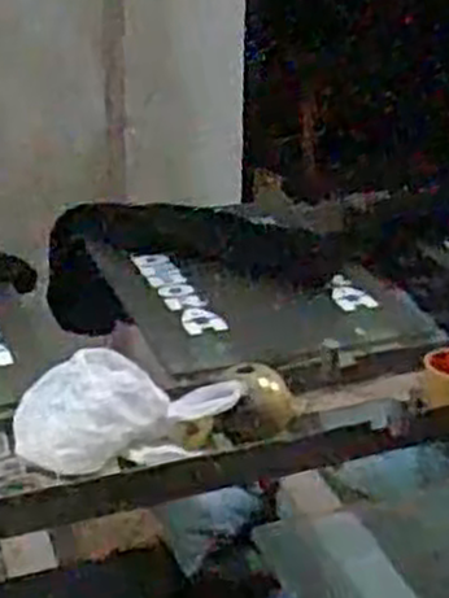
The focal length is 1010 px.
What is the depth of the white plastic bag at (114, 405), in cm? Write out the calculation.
Edge pixels: (44, 471), (234, 381)
True size ≈ 23.6 cm
Size in the image = √((234 − 44)² + (471 − 381)²) = 210 px
Distance from the camera = focal length × true size / size in the image = 1010 × 23.6 / 210 = 113.5 cm
